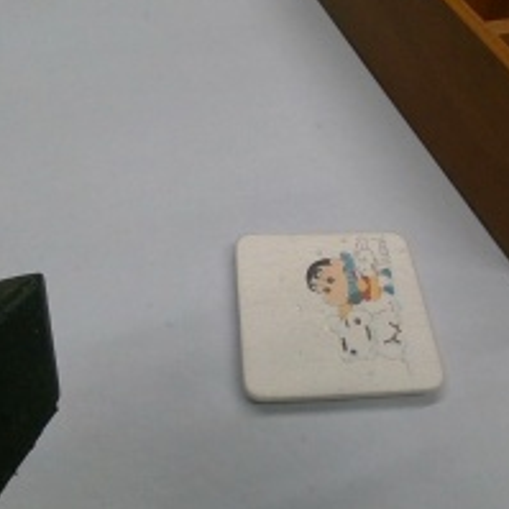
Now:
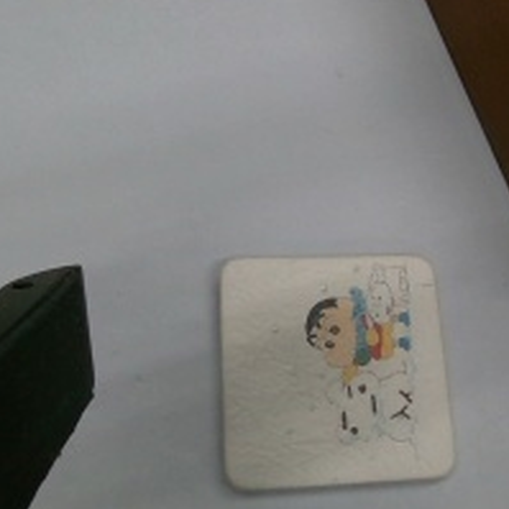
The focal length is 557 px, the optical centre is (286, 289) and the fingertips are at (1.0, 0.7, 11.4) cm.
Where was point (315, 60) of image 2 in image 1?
[299, 117]
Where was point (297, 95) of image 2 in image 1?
[287, 138]
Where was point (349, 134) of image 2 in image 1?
[329, 161]
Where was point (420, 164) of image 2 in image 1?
[387, 180]
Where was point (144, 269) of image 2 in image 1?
[172, 246]
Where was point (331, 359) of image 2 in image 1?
[329, 300]
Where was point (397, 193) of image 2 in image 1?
[372, 197]
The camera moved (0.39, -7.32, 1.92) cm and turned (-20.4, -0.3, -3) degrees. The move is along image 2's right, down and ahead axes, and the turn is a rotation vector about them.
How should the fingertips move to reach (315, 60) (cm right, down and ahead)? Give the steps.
Same point in image 1: (299, 117)
Lens distortion: small
Without the rotation = (299, 117) rotated by (20.4, 0.3, 3) degrees = (322, -138)
Shift in y = -138 - 60 = -198 px
Pixels from centre = -138 - 289 = -427 px
Depth = (focal length * move down - pixels from centre * move ahead) / shift = (557 * (-7.32) - (-427) * 1.92) / (-198) = (-4077.24 - (-819.84)) / (-198) = -3257.4 / (-198) = 16.5 cm
Right of the camera = (x - centre x) * depth / focal length = (315 - 286) * 16.5 / 557 = 0.9 cm
Down from the camera = (y - centre y) * depth / focal length = (60 - 289) * 16.5 / 557 = -6.8 cm
Offset = (right, down, depth) - fingertips = (0.9, -6.8, 16.5) - (1.0, 0.7, 11.4) = (-0.1, -7.5, 5.1) cm
If I closed now, would that point be between the fingertips? no
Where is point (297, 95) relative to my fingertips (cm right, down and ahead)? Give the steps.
Same point in image 1: (287, 138)
Lens distortion: small
Without the rotation = (287, 138) rotated by (20.4, 0.3, 3) degrees = (306, -109)
Shift in y = -109 - 95 = -204 px
Pixels from centre = -109 - 289 = -398 px
Depth = (focal length * move down - pixels from centre * move ahead) / shift = (557 * (-7.32) - (-398) * 1.92) / (-204) = (-4077.24 - (-764.16)) / (-204) = -3313.08 / (-204) = 16.2 cm
Right of the camera = (x - centre x) * depth / focal length = (297 - 286) * 16.2 / 557 = 0.3 cm
Down from the camera = (y - centre y) * depth / focal length = (95 - 289) * 16.2 / 557 = -5.6 cm
Offset = (right, down, depth) - fingertips = (0.3, -5.6, 16.2) - (1.0, 0.7, 11.4) = (-0.7, -6.3, 4.8) cm
If I closed now, would that point be between the fingertips? no
